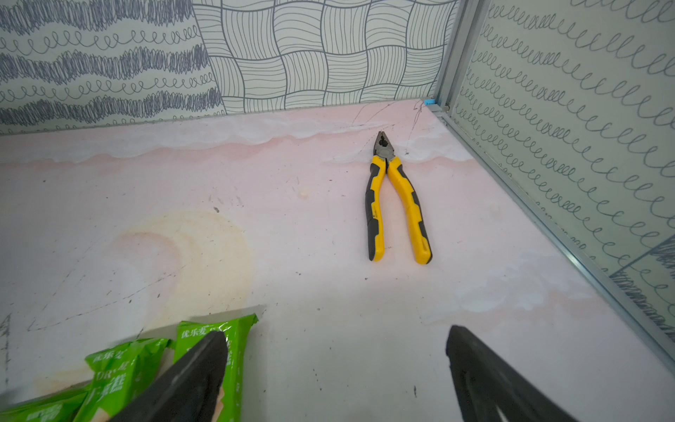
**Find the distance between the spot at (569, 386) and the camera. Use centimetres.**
It's roughly 15 cm from the lens.

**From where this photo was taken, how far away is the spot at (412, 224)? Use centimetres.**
It's about 22 cm away.

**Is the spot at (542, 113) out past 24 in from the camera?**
no

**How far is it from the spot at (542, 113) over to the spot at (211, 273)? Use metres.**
Just about 0.40 m.

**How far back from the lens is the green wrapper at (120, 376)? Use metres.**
About 0.13 m.

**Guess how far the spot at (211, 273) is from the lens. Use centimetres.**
Depth: 20 cm.

